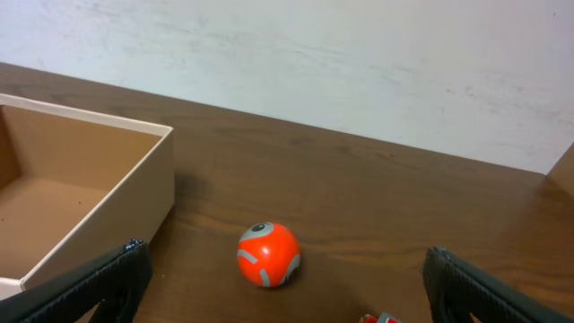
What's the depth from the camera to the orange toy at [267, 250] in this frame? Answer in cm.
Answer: 24.7
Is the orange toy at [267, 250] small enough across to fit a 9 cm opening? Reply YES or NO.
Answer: YES
